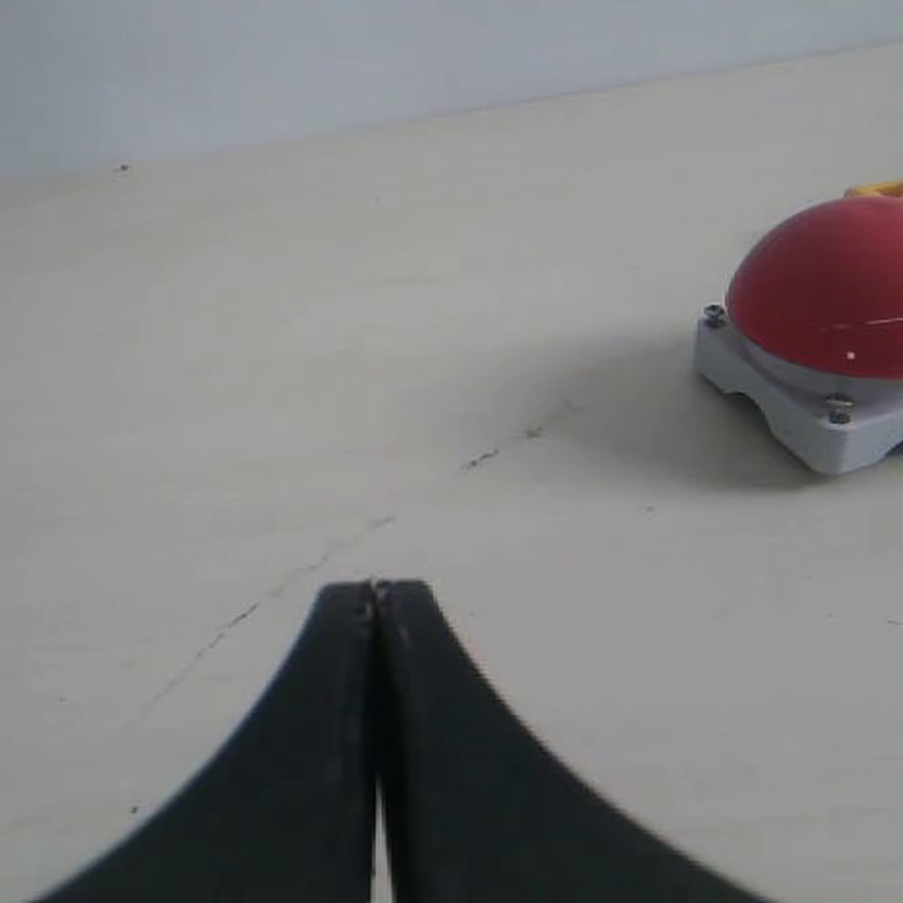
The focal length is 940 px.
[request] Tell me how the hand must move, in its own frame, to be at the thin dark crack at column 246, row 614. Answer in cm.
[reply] 4.3 cm left, then 11.4 cm down, then 18.2 cm forward.
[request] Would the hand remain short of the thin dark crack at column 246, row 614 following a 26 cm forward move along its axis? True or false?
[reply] False.
